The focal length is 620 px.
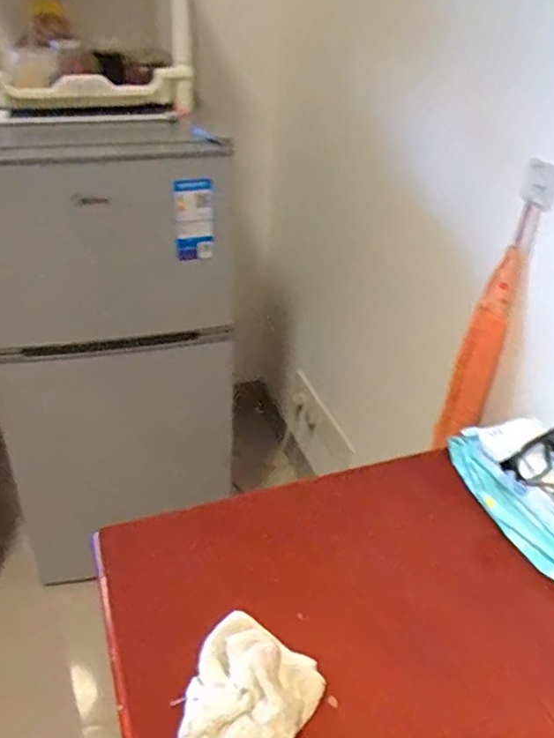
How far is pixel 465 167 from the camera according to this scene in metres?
2.08

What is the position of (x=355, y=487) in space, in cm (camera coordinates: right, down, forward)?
(10.1, 15.3, 80.7)

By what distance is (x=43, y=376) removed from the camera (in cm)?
158.6

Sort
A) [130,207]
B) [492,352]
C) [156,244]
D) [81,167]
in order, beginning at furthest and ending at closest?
[156,244]
[130,207]
[81,167]
[492,352]

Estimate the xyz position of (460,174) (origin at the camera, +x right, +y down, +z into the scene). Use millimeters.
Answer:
(615, -655, 2078)

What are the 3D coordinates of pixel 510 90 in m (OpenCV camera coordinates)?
(0.746, -0.891, 1.975)

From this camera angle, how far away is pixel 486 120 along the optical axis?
6.570 feet

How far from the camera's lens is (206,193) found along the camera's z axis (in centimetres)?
107.7

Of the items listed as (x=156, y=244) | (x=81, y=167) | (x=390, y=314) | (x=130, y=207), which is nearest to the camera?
(x=81, y=167)

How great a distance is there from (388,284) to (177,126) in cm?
119.9

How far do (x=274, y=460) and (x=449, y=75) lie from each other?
131.7cm

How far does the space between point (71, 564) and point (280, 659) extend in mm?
1175

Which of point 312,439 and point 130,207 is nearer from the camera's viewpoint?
point 130,207

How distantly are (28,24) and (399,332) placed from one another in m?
1.52

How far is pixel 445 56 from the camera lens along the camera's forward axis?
1.92 meters

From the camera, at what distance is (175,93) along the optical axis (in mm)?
1209

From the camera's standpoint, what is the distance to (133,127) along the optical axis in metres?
1.19

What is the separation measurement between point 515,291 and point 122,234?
904 millimetres

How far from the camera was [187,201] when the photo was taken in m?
1.05

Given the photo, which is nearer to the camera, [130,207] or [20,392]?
[130,207]

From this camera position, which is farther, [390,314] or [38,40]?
[390,314]

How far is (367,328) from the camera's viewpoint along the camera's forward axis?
2.33 meters

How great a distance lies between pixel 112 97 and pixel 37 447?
963mm
